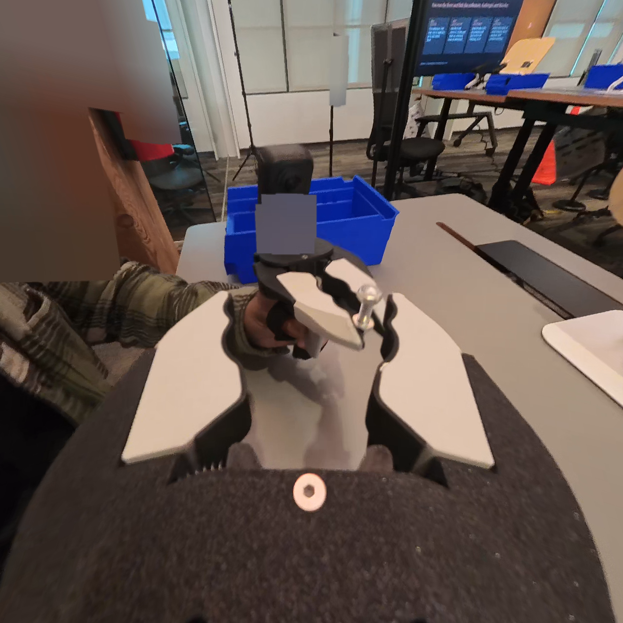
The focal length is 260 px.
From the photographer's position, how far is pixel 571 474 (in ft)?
0.786

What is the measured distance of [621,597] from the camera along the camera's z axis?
7.25 inches

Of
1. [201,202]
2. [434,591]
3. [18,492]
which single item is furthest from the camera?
[201,202]

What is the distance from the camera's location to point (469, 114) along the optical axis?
11.985 ft

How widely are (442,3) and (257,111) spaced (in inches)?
103.66

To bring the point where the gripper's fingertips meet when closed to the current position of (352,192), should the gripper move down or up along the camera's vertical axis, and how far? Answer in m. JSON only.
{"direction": "up", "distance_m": 0.258}

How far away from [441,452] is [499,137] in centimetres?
656.8

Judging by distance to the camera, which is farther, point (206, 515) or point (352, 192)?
point (352, 192)

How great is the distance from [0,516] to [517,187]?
2.879 meters

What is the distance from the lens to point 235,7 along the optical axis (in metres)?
3.411

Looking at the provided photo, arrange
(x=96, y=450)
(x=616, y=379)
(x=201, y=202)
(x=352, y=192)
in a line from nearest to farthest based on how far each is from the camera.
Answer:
(x=96, y=450), (x=616, y=379), (x=352, y=192), (x=201, y=202)

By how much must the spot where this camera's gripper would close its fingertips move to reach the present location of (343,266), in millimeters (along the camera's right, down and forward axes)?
(27, -30, 84)

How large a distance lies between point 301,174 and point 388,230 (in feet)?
0.891

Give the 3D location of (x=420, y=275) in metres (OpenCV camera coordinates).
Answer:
(0.197, -0.065, 0.472)

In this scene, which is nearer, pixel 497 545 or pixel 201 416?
pixel 497 545

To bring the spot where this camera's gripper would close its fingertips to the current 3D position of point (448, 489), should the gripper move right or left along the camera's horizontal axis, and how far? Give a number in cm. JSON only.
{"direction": "right", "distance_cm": 2.8}

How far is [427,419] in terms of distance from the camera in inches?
2.64

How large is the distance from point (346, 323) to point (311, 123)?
17.432 ft

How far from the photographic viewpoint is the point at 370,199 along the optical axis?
1.701 ft

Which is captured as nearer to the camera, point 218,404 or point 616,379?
point 218,404

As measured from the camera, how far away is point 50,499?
0.051 meters

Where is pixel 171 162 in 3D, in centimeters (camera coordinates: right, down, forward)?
(-118.9, -126.6, 221.4)

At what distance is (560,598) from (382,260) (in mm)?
501

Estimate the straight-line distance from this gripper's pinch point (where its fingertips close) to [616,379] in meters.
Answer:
0.401

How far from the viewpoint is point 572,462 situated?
0.246 metres

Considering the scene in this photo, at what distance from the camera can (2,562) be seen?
178 millimetres

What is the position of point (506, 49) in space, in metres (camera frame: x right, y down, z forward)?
(2.450, -3.296, 3.292)
